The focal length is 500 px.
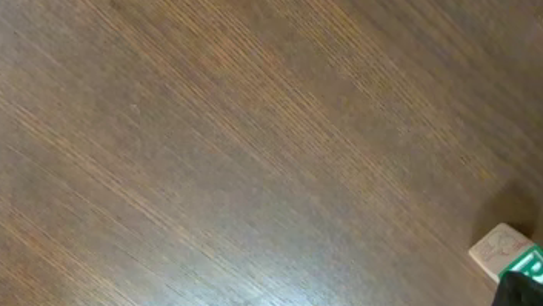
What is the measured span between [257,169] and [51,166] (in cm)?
12.1

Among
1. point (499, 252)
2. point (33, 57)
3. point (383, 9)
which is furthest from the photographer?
point (499, 252)

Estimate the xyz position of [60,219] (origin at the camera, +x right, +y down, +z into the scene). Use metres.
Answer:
(-0.126, 0.040, 0.288)

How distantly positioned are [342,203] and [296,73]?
0.09m

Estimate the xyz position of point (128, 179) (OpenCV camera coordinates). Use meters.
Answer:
(-0.085, 0.015, 0.288)

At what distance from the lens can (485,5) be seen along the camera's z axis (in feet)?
0.97

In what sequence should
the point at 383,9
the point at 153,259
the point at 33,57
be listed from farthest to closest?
the point at 153,259, the point at 383,9, the point at 33,57

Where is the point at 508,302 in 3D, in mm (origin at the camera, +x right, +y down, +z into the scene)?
(39, 25, 89)

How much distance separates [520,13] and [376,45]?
0.09m

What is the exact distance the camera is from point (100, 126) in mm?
276

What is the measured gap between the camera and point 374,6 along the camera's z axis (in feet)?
0.93

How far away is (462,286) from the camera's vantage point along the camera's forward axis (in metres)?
0.35

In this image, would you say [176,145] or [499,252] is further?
[499,252]

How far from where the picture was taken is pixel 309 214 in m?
0.32

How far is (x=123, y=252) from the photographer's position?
302 millimetres

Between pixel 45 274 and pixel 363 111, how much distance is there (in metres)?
0.22

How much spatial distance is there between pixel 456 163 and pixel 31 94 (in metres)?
0.26

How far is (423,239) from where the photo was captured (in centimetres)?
33.4

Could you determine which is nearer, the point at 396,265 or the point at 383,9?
the point at 383,9

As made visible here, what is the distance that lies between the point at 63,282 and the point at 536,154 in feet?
1.00

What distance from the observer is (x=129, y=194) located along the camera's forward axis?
291mm

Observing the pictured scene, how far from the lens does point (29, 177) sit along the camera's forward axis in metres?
0.28

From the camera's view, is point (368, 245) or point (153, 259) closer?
point (153, 259)
